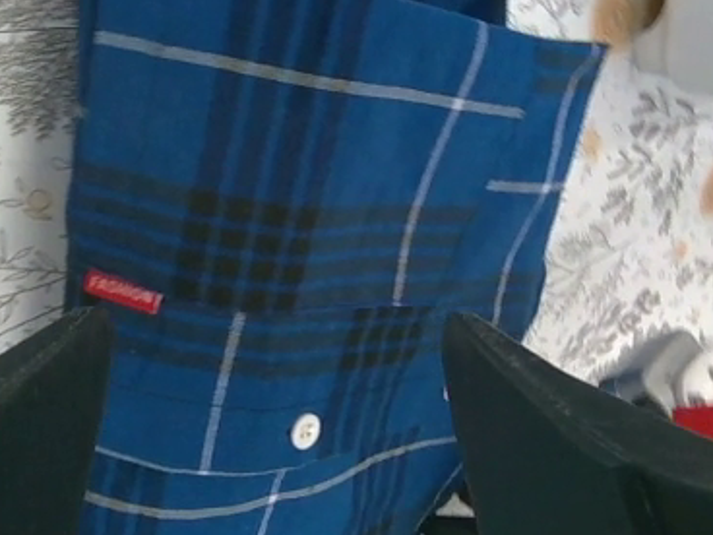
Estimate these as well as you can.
Estimate how far from the lens point [97, 282] is.

Around 22.6 centimeters

How far is point [198, 266] from where the picture was taken?

Around 22.3 centimeters

How far back from point [303, 355] is point [626, 251] along the optical axis?

Around 24.4 centimeters

What is the distance between point [254, 223] and point [626, 251], measured point to point?

Around 33.4 centimeters

How far into the scene is point [254, 223], counting from the camera?

Around 22.3 centimeters

